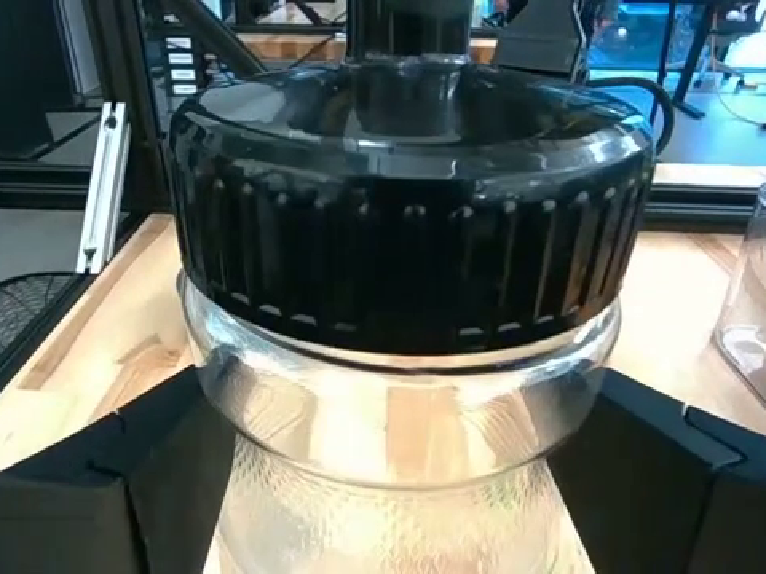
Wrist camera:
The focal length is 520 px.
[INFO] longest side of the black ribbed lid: 0.055 metres
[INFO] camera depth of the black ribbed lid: 0.048 metres
